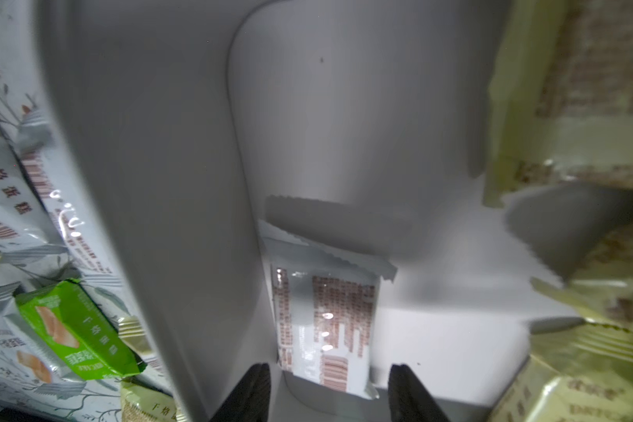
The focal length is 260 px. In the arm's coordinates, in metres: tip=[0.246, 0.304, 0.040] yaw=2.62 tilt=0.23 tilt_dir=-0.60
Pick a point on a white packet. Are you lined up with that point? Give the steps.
White packet: pixel (324, 279)
Where the gripper would land: (340, 349)
Offset right in the image ≈ -0.006 m
Offset up in the image ≈ 0.030 m
Image right, in the arm's axes = (cos(yaw), sin(yaw)) = (cos(2.62), sin(2.62)) = (-0.867, 0.498)
Image up, in the arm's axes = (-sin(yaw), cos(yaw)) = (-0.498, -0.867)
Move = offset right × image right + offset up × image up = -0.006 × (-0.867, 0.498) + 0.030 × (-0.498, -0.867) = (-0.010, -0.029) m
Target = tip + move = (0.246, 0.304) + (-0.010, -0.029) = (0.236, 0.275) m
Distance to move = √((-0.010)² + (-0.029)²) = 0.031 m
Lined up (within 0.02 m)? 0.031 ≥ 0.02, so no
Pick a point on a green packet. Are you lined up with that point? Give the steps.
Green packet: pixel (59, 310)
Where the gripper would land: (340, 349)
Offset right in the image ≈ -0.168 m
Offset up in the image ≈ -0.021 m, ignoring height (the point only appears above the landing spot because of the viewpoint)
Image right, in the arm's axes = (cos(yaw), sin(yaw)) = (cos(2.62), sin(2.62)) = (-0.867, 0.498)
Image up, in the arm's axes = (-sin(yaw), cos(yaw)) = (-0.498, -0.867)
Move = offset right × image right + offset up × image up = -0.168 × (-0.867, 0.498) + (-0.021) × (-0.498, -0.867) = (0.156, -0.065) m
Target = tip + move = (0.246, 0.304) + (0.156, -0.065) = (0.402, 0.239) m
Distance to move = √(0.156² + (-0.065)²) = 0.169 m
Lined up (within 0.02 m)? 0.169 ≥ 0.02, so no
